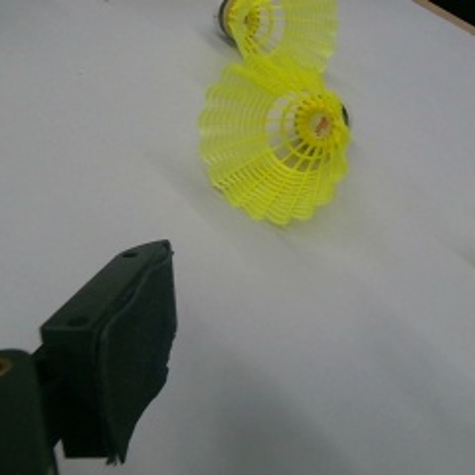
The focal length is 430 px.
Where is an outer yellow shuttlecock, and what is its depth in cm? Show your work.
Pixel: (274, 26)
Edges: (228, 35), (335, 35)
Size in the image = 335 - 228 = 107 px
Real size ≈ 6.3 cm
Distance = focal length · real size / size in the image = 430 · 6.3 / 107 = 25.3 cm
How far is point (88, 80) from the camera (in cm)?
21.5
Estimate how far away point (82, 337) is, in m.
0.061
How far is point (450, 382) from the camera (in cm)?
14.9
